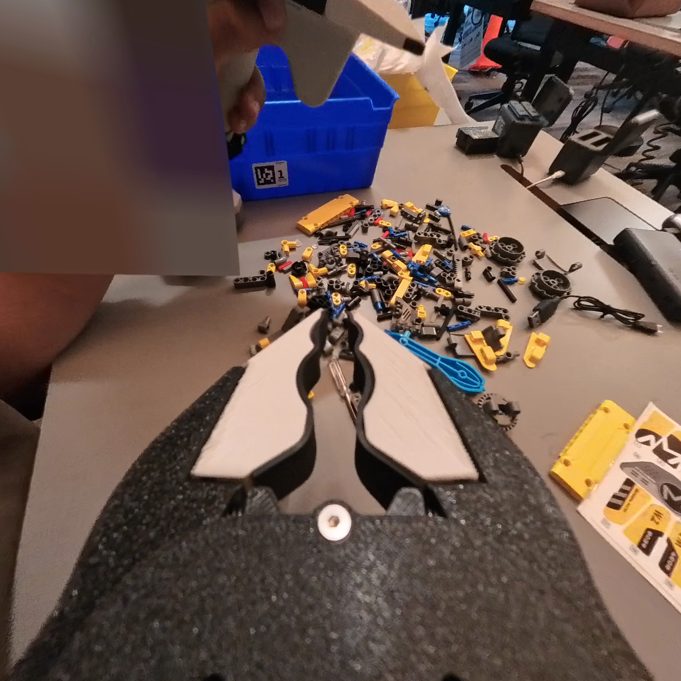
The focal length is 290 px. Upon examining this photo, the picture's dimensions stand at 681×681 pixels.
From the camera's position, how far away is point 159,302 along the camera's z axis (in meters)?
0.265

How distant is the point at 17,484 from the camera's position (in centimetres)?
18.3

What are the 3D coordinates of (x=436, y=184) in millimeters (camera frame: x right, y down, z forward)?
(138, -225, 413)

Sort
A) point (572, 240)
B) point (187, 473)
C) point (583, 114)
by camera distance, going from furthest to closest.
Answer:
point (583, 114) > point (572, 240) > point (187, 473)

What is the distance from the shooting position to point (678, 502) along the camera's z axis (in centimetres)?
19.9

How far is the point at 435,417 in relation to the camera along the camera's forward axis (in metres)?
0.078

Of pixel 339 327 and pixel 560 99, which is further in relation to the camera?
pixel 560 99

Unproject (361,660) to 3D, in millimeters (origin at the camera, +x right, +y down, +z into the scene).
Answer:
(3, 42, 38)

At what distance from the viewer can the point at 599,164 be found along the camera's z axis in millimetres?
429

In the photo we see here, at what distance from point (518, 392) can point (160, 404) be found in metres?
0.284

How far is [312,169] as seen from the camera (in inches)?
13.71

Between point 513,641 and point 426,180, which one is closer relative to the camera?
point 513,641

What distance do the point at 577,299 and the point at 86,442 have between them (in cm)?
43.9

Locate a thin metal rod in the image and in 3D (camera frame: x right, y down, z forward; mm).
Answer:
[341, 383], at (0, 34, 226)

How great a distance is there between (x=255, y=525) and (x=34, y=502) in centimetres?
22.2

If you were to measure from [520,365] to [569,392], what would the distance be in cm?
4.2

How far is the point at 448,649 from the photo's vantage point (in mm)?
39

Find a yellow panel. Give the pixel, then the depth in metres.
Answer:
[589,446], 0.210 metres

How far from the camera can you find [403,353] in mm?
103

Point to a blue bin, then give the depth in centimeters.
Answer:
(317, 147), 32.7 centimeters
